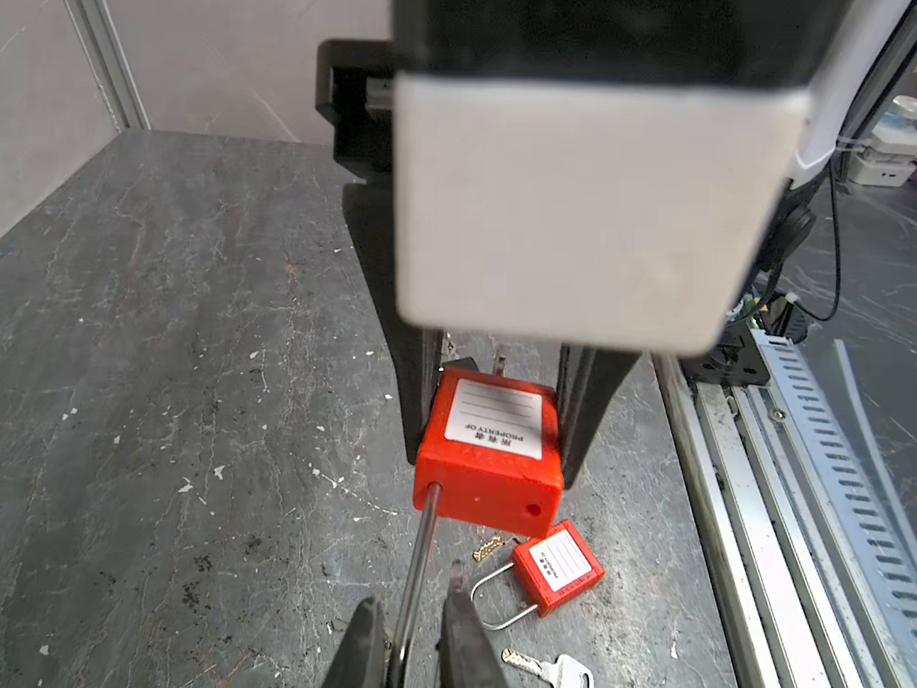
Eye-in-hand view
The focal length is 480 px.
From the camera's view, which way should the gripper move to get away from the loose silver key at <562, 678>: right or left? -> Left.
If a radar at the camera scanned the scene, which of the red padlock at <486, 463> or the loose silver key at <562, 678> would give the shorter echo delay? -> The red padlock.
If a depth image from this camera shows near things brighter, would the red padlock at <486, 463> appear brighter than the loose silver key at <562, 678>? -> Yes.
